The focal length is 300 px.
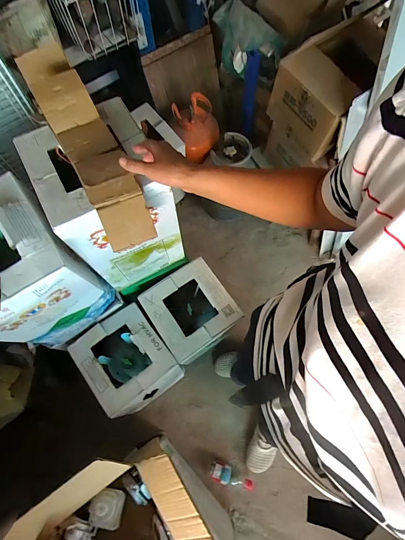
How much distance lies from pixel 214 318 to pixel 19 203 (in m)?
0.58

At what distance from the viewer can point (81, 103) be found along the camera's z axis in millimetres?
538

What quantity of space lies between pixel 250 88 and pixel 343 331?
1.48 meters

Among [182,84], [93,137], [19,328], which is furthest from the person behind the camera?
[182,84]

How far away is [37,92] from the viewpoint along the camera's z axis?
52.0cm

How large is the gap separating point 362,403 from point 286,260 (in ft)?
4.11

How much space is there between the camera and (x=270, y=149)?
118.0 cm

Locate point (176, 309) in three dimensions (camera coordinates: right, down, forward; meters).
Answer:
(-0.085, 0.129, 0.971)

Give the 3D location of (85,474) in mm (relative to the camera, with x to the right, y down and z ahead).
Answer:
(-250, 438, 632)

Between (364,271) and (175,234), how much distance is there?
2.058 feet

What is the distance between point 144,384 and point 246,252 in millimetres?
847

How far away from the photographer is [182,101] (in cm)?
144.9

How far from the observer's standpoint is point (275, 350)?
15.13 inches

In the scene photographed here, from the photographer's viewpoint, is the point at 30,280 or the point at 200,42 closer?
the point at 30,280

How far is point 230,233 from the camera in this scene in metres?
1.51

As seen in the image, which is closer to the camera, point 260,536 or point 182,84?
point 260,536

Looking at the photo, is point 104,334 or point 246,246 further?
point 246,246

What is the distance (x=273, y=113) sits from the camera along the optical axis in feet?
3.40

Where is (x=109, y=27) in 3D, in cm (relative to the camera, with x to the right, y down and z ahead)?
(-30.1, -78.5, 95.7)

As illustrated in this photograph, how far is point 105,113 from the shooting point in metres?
0.62

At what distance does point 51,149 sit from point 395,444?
70.0cm

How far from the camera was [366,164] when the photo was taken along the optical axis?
223mm

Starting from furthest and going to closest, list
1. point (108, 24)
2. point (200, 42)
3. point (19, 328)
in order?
point (200, 42) → point (108, 24) → point (19, 328)
